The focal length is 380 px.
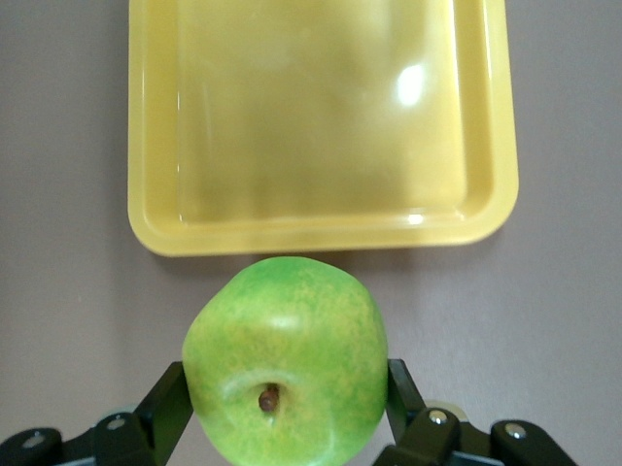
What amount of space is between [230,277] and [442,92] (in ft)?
0.666

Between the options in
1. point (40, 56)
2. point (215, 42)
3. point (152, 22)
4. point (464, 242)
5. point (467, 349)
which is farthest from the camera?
point (40, 56)

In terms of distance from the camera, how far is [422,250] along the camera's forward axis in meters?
0.258

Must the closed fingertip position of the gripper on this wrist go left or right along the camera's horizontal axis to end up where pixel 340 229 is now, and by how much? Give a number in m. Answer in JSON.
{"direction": "right", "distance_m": 0.028}

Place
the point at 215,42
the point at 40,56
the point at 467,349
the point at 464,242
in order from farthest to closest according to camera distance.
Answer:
the point at 40,56
the point at 215,42
the point at 467,349
the point at 464,242

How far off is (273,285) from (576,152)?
0.232 m

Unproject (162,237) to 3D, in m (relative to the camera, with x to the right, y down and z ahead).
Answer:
(-0.105, 0.002, 0.262)

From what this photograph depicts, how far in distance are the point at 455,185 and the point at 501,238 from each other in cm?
4.6

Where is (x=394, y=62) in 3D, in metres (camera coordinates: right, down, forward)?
(0.058, -0.124, 0.270)

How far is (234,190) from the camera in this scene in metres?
0.284

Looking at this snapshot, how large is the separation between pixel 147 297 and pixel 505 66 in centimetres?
30.2

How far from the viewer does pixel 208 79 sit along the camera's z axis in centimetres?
29.5

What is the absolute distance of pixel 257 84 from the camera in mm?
287

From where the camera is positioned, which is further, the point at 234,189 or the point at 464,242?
the point at 234,189

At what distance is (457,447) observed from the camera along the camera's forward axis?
0.321ft

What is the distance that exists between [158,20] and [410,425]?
315 millimetres

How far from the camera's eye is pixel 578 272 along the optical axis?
9.38 inches

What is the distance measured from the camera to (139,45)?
270mm

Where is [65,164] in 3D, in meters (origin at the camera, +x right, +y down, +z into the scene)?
(-0.216, -0.061, 0.324)

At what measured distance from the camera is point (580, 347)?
235 millimetres

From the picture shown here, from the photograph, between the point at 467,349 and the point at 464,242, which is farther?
the point at 467,349

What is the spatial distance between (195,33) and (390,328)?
0.897ft

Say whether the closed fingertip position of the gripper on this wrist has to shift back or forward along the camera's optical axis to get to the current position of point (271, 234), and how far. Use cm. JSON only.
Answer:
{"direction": "forward", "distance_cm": 8.4}

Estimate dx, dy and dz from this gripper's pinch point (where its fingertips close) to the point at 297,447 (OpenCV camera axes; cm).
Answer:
(0.6, 0.7, -4.6)

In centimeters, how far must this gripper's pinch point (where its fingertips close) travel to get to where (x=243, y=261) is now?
13.2

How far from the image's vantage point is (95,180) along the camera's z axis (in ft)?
1.039

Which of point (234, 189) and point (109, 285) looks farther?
point (109, 285)
